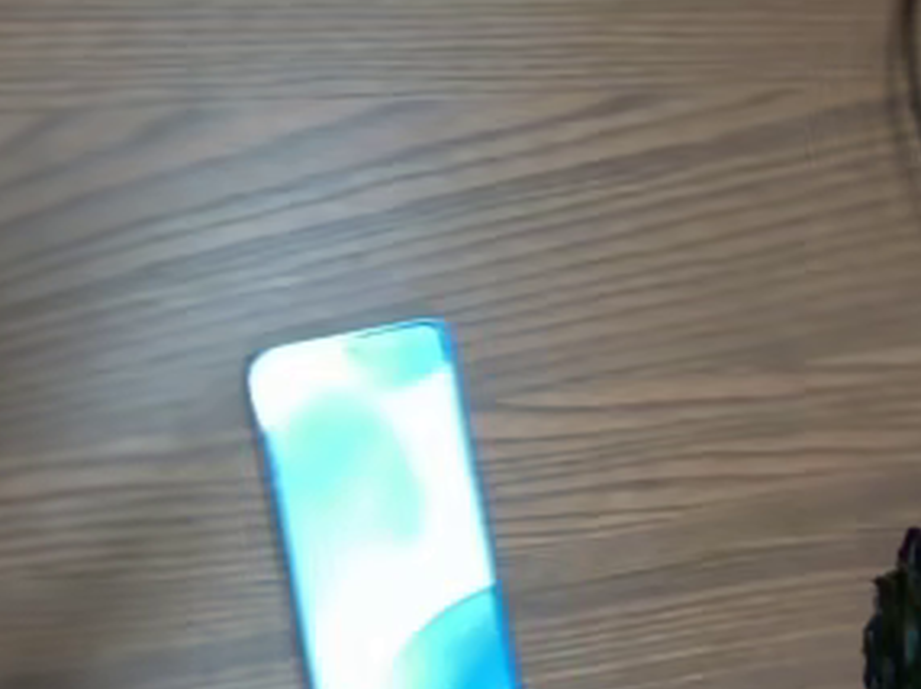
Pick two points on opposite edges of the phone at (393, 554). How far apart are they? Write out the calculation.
Actual span ≈ 7.3 cm
Edge pixels: (291, 575), (487, 536)
Span in pixels = √((487 - 291)² + (575 - 536)²) = 200 px
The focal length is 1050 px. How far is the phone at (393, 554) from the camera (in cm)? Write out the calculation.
Depth = focal length × actual span / span in pixels = 1050 × 7.3 / 200 = 38.3 cm
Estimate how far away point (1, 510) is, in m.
0.35
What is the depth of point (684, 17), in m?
0.46
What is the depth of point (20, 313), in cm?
36.4
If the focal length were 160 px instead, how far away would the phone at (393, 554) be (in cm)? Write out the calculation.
Depth = focal length × actual span / span in pixels = 160 × 7.3 / 200 = 5.8 cm
